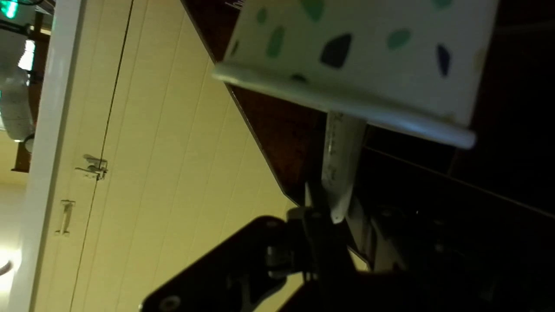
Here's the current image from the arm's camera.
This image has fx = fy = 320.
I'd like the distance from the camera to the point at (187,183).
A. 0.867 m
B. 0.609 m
A

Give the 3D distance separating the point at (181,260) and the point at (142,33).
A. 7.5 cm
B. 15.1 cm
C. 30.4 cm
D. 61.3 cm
D

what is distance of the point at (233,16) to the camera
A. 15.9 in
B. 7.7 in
A

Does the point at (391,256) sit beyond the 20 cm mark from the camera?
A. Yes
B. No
B

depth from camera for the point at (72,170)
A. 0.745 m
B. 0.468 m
A

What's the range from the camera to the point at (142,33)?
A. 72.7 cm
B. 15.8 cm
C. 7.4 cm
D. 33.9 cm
A

